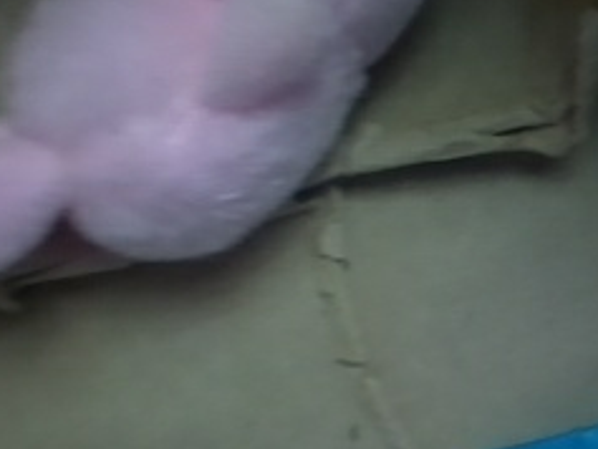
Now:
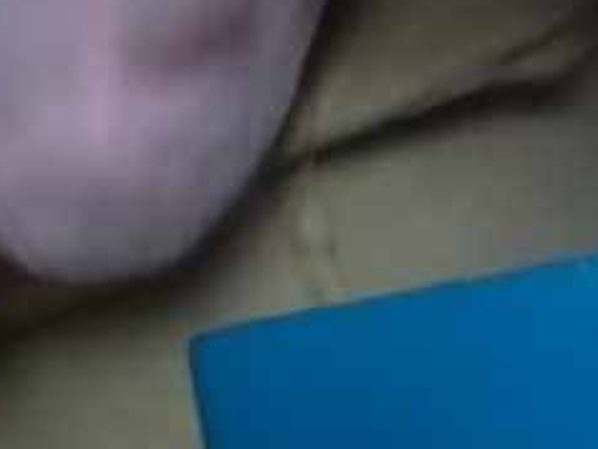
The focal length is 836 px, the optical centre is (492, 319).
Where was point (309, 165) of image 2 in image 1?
[337, 188]
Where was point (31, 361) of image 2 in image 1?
[70, 311]
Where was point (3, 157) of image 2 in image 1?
[96, 151]
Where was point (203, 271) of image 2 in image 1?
[230, 260]
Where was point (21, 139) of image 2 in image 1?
[113, 140]
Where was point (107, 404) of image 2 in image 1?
[128, 359]
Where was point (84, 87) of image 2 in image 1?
[172, 107]
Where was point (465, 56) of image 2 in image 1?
[484, 124]
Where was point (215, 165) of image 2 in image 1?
[263, 184]
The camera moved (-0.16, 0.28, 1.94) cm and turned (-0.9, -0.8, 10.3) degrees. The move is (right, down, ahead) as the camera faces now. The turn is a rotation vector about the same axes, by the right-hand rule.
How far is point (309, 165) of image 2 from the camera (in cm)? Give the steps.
Match in image 1: (337, 188)
Lens distortion: small
With the camera's turn undone = (337, 188) rotated by (0.9, 0.8, -10.3) degrees = (327, 204)
Parallax in y = 204 - 165 = 39 px
Pixels from centre = 204 - 319 = -115 px
Depth = (focal length * move down - pixels from centre * move ahead) / parallax = (836 * 0.28 - (-115) * 1.94) / 39 = (234.08 - (-223.1)) / 39 = 457.18 / 39 = 11.7 cm
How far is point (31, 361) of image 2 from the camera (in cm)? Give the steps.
Match in image 1: (70, 311)
Lens distortion: too large to triangulate
Depth: about 11.1 cm
